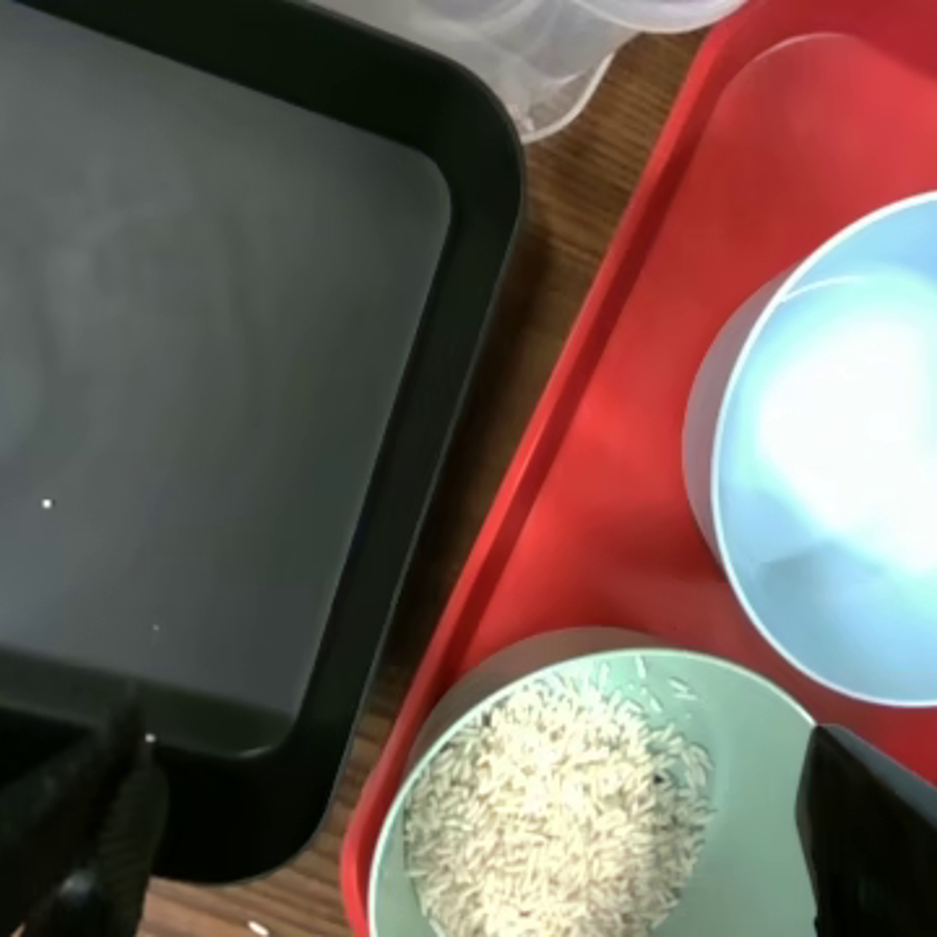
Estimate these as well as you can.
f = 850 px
Would the black tray at (71, 287) have to move leftward in the picture to reach its centre?
No.
If we cropped this photo down to only its left half, would the part of the black tray at (71, 287) still be in it?
Yes.
